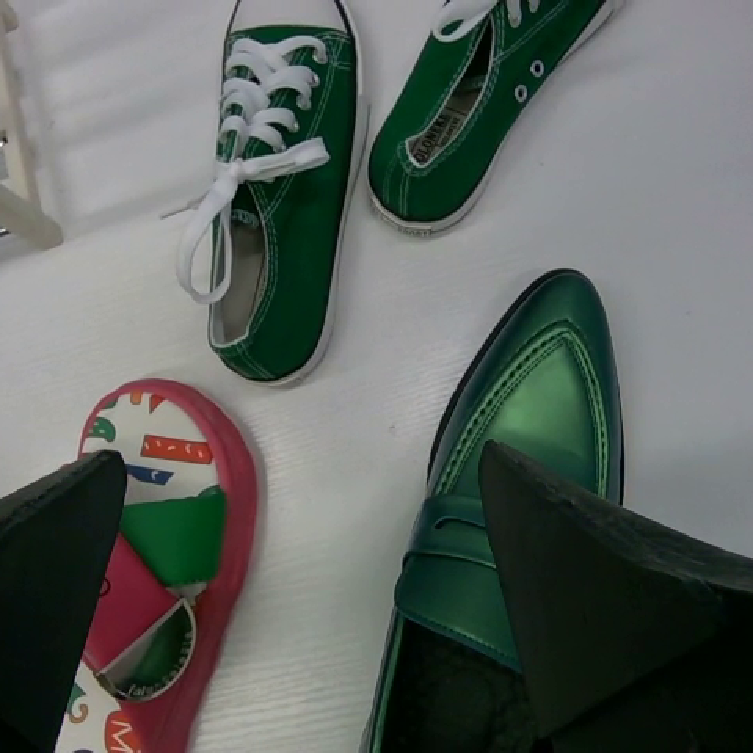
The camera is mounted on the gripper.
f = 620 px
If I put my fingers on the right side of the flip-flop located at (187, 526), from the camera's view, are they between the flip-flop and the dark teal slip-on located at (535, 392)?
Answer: yes
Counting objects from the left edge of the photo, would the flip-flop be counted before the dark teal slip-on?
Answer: yes
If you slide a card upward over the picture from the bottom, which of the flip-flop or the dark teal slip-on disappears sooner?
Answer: the flip-flop
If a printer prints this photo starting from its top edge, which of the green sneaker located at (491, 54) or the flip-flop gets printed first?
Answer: the green sneaker
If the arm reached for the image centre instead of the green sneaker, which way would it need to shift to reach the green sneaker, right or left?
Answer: right
